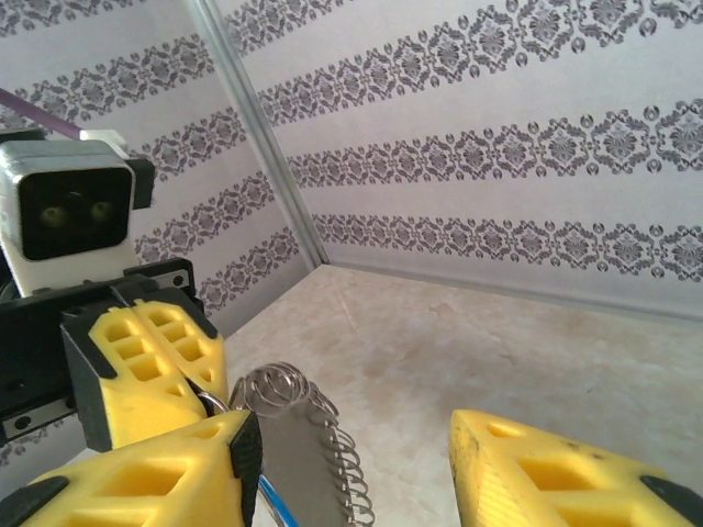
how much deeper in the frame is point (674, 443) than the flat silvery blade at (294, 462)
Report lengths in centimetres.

Close to 18.9 cm.

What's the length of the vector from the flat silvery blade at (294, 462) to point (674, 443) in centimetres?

Somewhere around 36.8 cm.

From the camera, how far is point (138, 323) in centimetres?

Point (138, 323) sits about 18.0 cm away.

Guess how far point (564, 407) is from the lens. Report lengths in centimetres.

Estimated at 44.4 cm.

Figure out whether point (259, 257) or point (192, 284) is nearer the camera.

Closer: point (192, 284)

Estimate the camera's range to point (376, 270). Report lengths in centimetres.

Point (376, 270) sits about 88.4 cm away.

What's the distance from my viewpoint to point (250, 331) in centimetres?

Depth: 82.3 cm.

